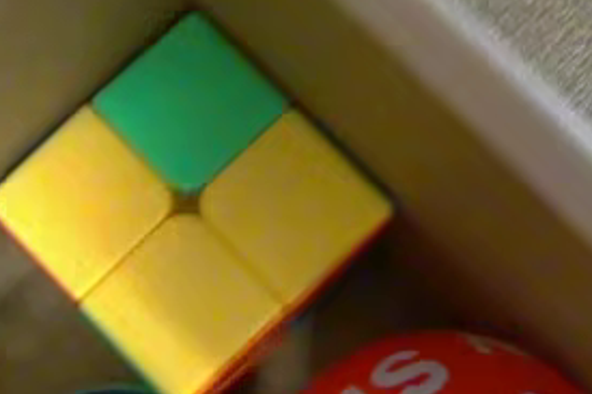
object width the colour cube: 49 mm
